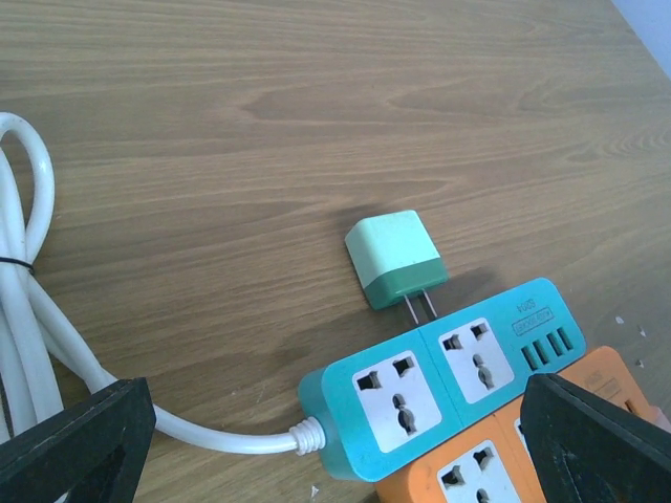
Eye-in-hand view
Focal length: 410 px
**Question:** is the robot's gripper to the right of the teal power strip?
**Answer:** No

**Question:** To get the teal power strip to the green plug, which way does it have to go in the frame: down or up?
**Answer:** up

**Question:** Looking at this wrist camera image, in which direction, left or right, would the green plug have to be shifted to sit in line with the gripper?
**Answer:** left

